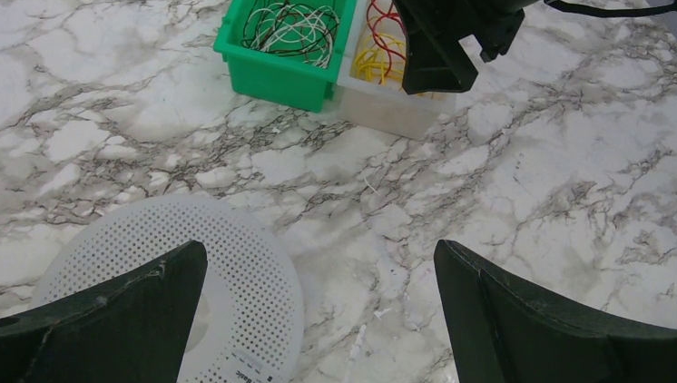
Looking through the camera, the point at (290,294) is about 12.3 inches away.
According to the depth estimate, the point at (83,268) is 11.6 inches from the camera.
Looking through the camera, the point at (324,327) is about 14.6 inches away.
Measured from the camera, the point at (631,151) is 20.1 inches away.
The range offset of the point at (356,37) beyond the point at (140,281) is 12.0 inches.
